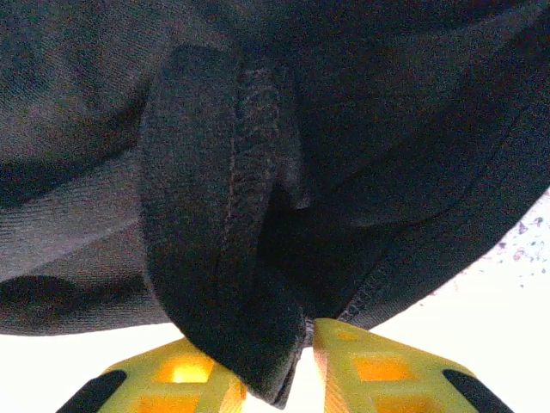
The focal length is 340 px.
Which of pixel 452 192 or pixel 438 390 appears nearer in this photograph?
pixel 438 390

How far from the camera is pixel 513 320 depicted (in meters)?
0.10

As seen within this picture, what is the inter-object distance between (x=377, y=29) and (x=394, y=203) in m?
0.05

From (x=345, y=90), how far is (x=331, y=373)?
74mm

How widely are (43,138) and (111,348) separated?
8.3cm

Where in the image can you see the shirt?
(223, 214)

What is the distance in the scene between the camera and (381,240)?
0.346ft

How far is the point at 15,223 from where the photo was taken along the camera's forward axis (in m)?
0.10

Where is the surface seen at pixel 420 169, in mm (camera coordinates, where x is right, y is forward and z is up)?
(43, 100, 12)

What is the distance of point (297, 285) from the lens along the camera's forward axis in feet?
0.36

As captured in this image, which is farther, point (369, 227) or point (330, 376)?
point (369, 227)

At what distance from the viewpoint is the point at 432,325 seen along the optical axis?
0.11 metres

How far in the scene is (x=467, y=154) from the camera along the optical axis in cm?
9.8

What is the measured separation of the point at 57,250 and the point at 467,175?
12.9cm

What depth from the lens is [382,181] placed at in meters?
0.10

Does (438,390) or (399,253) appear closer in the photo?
(438,390)

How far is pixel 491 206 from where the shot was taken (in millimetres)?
98

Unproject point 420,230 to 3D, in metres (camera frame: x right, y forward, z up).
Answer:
(0.044, 0.103, -0.006)
